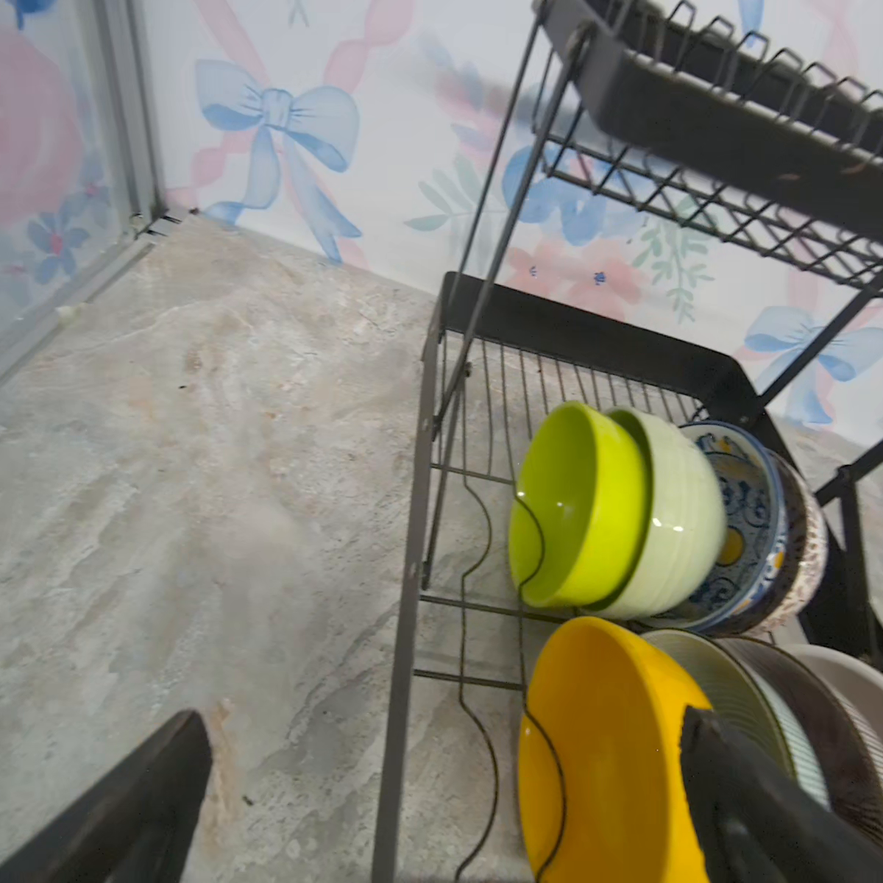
[request] What's the left-right separation from the fingertips to the yellow bowl @ (608, 694)? Tell me briefly.
[reply] 2.6 inches right, approximately.
[request] Should the TCP slide left or right to align with the lime green bowl @ (564, 483)? Tell me briefly.
[reply] Should be right.
[request] Work out how far the gripper fingertips are from the blue-patterned white bowl @ (740, 577). Tell me briefly.
[reply] 8.3 inches from the fingertips.
[request] How far must the jaws travel forward to reach the level of the lime green bowl @ (564, 483)? Tell me briefly.
[reply] Around 8.0 inches to go.
[request] 2 inches forward along the gripper axis — would that still leave it short of the yellow bowl @ (608, 694)? Yes or no?
[reply] yes
